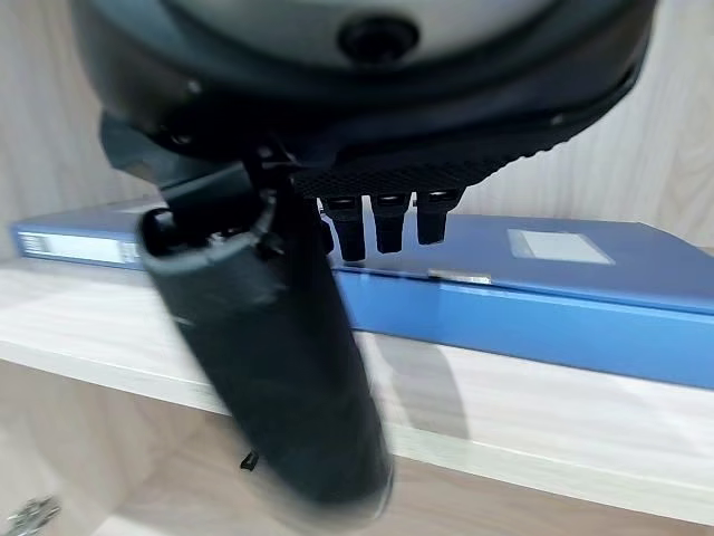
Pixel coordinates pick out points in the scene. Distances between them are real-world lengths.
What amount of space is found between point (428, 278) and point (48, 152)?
0.438m

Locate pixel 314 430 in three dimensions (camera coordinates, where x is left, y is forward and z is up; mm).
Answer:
(9, 75, -33)

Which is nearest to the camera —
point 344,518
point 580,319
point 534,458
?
point 344,518

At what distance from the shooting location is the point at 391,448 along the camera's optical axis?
5.95 inches

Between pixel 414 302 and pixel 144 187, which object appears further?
pixel 144 187

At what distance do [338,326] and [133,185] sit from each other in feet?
1.685

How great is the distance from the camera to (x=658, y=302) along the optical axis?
0.525 ft

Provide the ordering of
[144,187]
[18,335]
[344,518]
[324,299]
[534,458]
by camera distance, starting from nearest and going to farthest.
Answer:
[324,299], [344,518], [534,458], [18,335], [144,187]

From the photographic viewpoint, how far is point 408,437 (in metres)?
0.149

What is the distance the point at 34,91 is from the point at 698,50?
66.7 cm

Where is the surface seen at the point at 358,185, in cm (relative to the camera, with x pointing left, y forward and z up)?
(0.0, 8.1, 2.3)

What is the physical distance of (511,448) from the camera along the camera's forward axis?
141 millimetres

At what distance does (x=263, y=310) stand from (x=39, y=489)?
48.2 centimetres

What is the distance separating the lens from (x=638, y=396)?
0.163 meters

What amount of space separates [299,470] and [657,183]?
1.500 ft

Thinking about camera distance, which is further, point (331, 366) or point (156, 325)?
point (156, 325)

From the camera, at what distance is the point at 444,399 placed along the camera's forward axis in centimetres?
16.4

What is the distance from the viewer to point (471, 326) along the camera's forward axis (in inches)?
7.53

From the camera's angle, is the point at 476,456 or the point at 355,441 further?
the point at 476,456

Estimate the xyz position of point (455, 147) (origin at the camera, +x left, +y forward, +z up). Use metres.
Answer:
(-0.018, 0.061, 0.024)

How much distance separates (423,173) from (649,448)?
0.153 metres

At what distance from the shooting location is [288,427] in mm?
73

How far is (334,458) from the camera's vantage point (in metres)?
0.079
